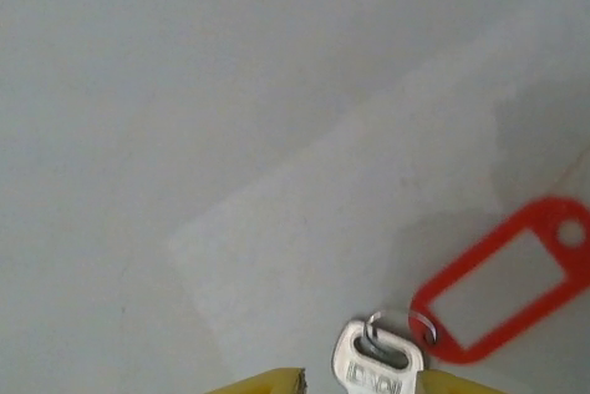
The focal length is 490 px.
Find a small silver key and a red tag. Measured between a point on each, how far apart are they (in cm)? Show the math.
Small silver key: at (379, 388), depth ≈ 12.7 cm
Red tag: at (548, 217), depth ≈ 10.6 cm
Difference in the image plane ≈ 5.7 cm
Depth difference = 12.7 - 10.6 = 2.1 cm
Straight-line distance = √(difference in the image plane² + depth difference²) = √(5.7² + 2.1²) = 6.1 cm
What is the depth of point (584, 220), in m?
0.103
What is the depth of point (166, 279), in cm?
14.9
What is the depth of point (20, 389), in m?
0.185
